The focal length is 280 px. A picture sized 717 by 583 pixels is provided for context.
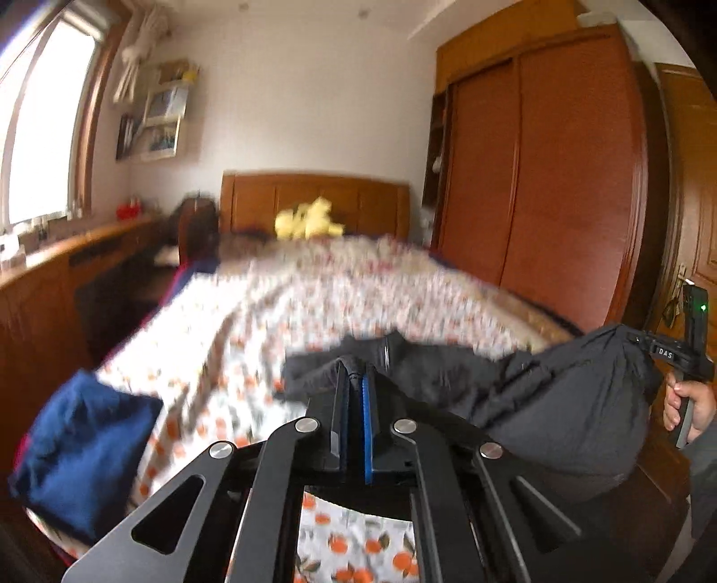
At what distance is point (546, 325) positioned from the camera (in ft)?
2.74

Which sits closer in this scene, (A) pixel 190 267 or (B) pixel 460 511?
(B) pixel 460 511

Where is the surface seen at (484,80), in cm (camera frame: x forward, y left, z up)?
(118.5, -80.2, 140.5)

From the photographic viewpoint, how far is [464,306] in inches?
40.40

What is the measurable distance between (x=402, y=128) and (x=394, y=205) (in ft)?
2.30

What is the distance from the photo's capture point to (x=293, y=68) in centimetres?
158.5

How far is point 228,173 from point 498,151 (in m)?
1.87

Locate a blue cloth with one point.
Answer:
(85, 448)

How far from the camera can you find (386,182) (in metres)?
2.11

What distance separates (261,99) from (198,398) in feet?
7.12

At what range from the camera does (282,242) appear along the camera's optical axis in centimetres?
173.5

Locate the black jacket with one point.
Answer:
[560,403]

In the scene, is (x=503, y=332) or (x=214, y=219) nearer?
(x=503, y=332)

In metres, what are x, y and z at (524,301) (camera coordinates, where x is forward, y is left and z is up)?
(1.030, -0.712, 0.004)

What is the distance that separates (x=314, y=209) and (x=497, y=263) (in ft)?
4.16

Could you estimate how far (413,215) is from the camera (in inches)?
91.07

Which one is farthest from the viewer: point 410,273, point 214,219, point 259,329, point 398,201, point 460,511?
point 398,201

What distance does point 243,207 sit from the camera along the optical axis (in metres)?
1.84

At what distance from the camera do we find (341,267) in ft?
4.82

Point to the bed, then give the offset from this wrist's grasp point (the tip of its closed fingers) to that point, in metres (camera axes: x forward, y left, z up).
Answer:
(359, 287), offset (1.055, -0.007, 0.098)
